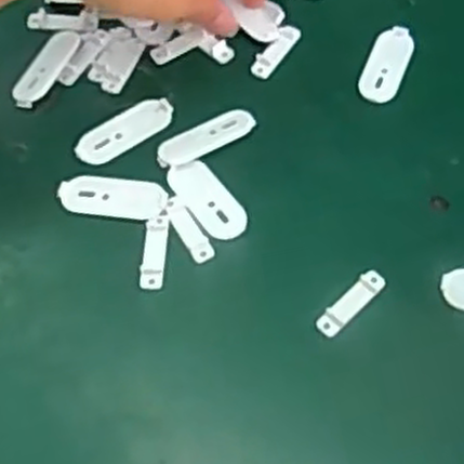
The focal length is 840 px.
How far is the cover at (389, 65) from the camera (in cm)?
43.9
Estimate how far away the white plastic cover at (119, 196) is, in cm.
39.1
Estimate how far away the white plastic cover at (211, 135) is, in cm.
40.8
